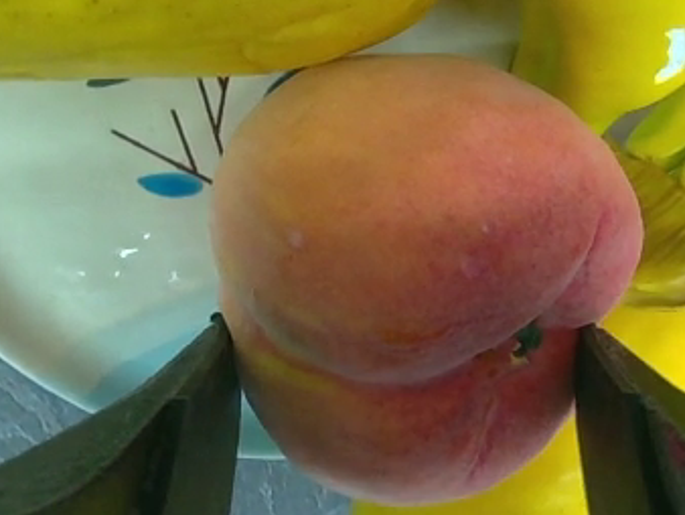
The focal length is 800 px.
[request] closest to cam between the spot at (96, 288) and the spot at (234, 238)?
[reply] spot at (234, 238)
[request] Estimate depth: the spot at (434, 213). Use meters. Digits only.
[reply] 0.110
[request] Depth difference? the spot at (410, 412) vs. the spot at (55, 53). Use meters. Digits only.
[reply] 0.020
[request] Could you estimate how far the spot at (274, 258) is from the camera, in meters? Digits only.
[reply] 0.116
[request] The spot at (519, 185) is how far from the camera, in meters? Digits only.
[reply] 0.113
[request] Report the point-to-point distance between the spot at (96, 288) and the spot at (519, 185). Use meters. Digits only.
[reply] 0.099
